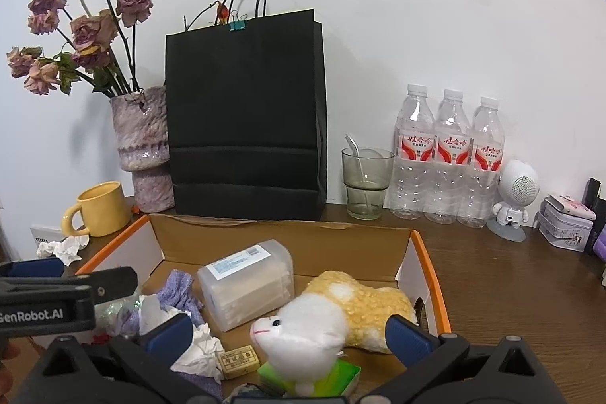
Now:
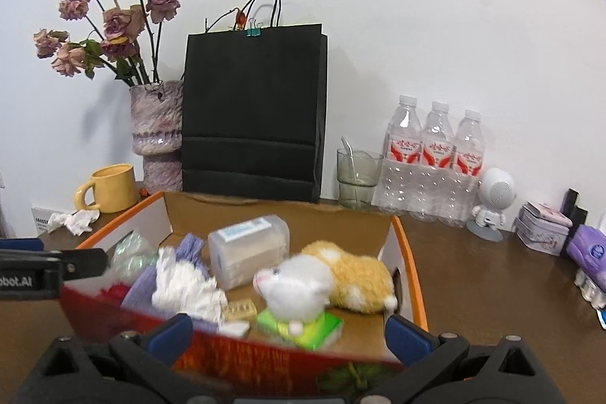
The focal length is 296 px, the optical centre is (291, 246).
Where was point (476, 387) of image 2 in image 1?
on the gripper
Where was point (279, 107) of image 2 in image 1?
[272, 108]
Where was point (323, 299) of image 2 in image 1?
[335, 352]
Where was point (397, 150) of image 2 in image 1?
[409, 147]
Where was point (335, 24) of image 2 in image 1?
[328, 13]
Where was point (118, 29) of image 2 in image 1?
[88, 38]
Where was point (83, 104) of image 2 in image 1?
[69, 119]
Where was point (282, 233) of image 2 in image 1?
[284, 261]
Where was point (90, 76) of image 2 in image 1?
[67, 91]
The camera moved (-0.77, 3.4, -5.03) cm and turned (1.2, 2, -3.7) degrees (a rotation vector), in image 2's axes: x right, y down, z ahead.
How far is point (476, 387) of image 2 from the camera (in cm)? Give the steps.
In image 1: it moves with the camera, so can't triangulate
Estimated depth ≈ 5.4 cm
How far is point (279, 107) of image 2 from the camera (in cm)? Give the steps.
In image 1: (272, 108)
Lens distortion: too large to triangulate
Estimated depth ≈ 43.4 cm
